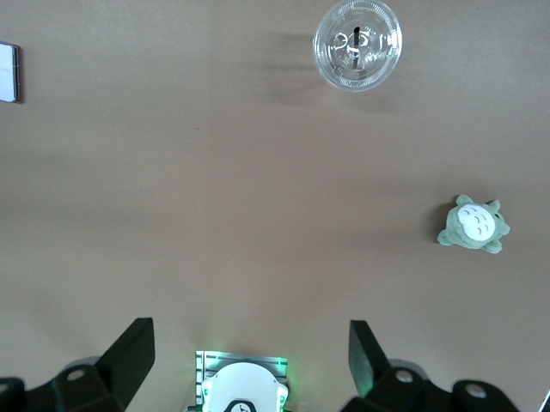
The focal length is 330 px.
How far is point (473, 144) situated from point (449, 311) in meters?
0.333

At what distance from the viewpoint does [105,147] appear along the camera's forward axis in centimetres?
56.4

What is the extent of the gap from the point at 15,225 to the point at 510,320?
984 millimetres

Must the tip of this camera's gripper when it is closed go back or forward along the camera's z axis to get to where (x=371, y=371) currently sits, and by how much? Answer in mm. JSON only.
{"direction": "back", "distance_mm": 50}

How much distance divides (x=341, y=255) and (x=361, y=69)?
0.352 m

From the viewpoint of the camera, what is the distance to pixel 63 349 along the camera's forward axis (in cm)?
71.7

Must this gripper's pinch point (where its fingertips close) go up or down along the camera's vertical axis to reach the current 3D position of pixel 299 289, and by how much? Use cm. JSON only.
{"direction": "down", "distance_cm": 10.2}

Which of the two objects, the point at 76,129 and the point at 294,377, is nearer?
the point at 76,129

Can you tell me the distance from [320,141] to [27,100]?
19.15 inches

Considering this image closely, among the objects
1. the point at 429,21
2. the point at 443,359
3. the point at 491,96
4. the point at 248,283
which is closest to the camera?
the point at 429,21

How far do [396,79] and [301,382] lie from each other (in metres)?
0.643

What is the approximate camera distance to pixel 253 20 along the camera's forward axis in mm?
495

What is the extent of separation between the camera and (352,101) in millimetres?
532

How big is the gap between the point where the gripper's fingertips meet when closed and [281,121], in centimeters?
43.1

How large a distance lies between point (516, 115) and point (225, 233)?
0.528 metres

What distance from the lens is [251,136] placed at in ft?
1.818

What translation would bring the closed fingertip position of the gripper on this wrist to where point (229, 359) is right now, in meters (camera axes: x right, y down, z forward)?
(-0.092, 0.270, 0.555)

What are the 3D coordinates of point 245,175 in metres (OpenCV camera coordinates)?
(-0.055, -0.055, 0.577)

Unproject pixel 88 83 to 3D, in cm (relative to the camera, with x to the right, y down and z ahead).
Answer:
(-30.2, -19.9, 52.9)

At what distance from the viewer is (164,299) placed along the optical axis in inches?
26.26

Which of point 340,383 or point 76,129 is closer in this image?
point 76,129

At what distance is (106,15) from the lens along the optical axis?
49.6 cm

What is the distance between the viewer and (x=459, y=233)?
1.790 feet

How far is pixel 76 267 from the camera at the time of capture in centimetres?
64.5

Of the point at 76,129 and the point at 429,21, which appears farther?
the point at 76,129

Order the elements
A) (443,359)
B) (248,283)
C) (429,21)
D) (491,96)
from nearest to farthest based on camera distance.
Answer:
1. (429,21)
2. (491,96)
3. (248,283)
4. (443,359)

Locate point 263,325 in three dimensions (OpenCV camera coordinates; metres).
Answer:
(-0.028, 0.244, 0.684)
